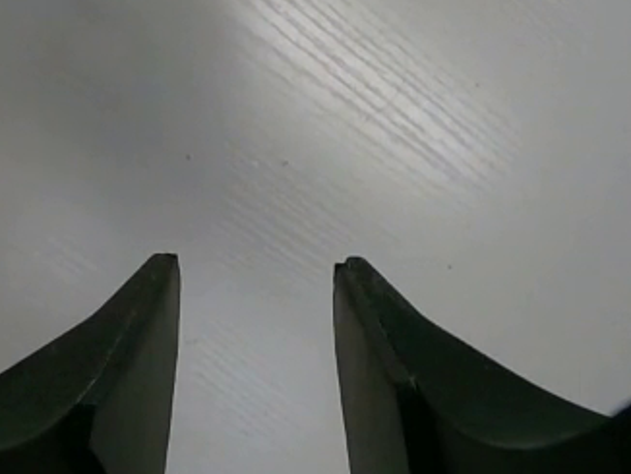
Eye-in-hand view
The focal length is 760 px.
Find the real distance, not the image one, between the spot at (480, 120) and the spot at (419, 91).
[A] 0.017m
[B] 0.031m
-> [B]
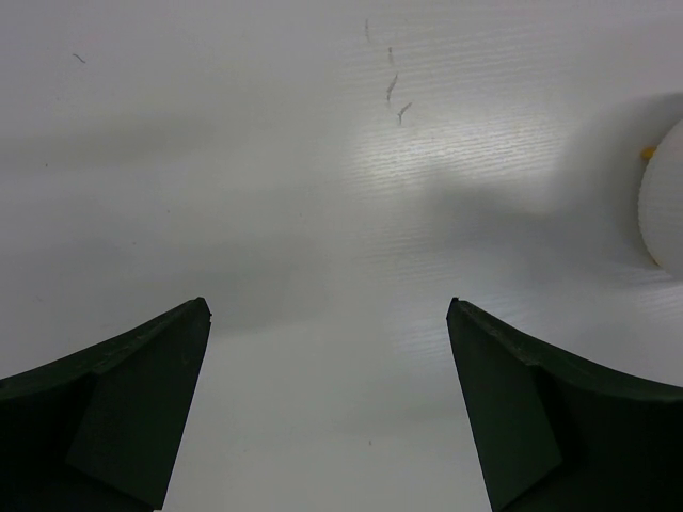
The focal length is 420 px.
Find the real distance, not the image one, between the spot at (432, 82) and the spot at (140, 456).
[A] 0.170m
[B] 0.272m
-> [B]
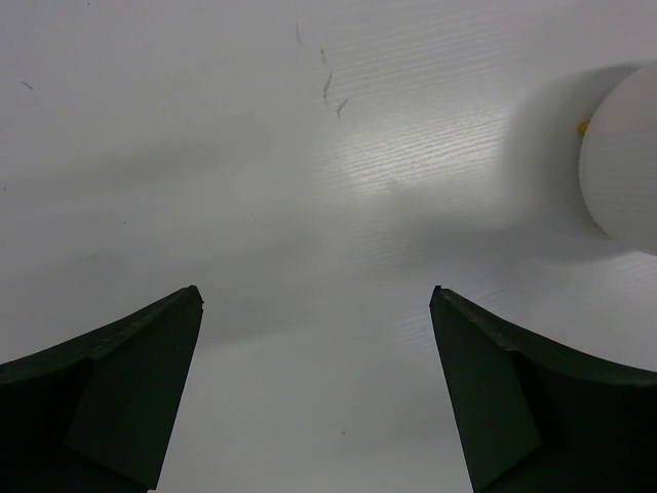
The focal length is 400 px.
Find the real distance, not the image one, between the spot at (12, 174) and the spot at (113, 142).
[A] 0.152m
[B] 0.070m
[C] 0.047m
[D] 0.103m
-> [B]
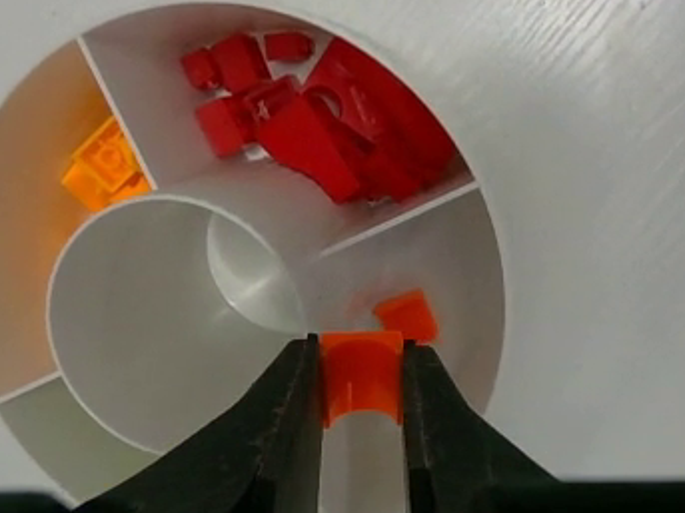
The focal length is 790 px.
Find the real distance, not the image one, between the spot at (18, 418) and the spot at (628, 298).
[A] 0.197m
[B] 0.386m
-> [A]
